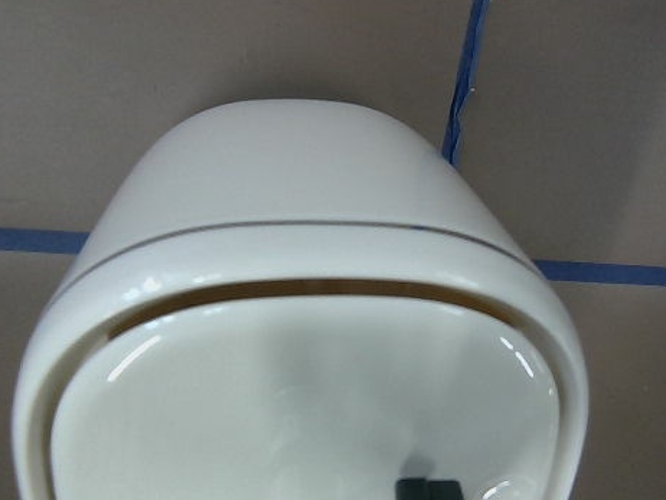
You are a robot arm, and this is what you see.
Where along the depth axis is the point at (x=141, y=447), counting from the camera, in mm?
146 mm

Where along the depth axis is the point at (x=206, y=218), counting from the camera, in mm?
149 mm

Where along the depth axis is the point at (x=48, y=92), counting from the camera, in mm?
240 mm

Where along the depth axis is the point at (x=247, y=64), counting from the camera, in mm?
240 mm

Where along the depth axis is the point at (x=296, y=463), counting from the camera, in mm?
151 mm

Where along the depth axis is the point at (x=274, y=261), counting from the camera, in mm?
136 mm

